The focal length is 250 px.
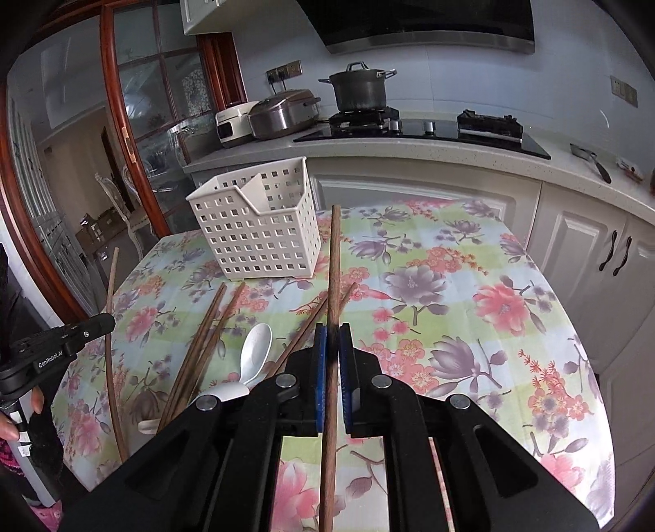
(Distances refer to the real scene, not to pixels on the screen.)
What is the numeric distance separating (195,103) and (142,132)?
0.41 m

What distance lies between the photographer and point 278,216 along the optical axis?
0.936 ft

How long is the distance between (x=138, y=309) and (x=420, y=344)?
45.3 cm

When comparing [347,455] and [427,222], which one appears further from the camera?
[427,222]

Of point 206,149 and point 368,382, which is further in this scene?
point 206,149

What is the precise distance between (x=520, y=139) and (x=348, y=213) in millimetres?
583

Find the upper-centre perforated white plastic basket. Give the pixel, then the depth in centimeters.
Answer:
(262, 229), 30.0 centimeters

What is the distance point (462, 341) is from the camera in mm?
227

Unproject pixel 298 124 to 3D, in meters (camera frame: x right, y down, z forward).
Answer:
(-0.138, -0.662, 1.002)

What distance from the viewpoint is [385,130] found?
704 mm

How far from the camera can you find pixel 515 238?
1.116ft

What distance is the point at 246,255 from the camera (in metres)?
0.33

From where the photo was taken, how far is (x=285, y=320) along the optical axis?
11.53 inches

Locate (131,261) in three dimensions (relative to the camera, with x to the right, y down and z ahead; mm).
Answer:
(-2344, -109, 2316)

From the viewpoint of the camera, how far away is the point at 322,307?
295 millimetres

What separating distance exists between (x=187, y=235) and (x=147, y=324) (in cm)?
29.5

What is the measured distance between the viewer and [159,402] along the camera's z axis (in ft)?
0.70

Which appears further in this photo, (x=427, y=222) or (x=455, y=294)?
(x=427, y=222)
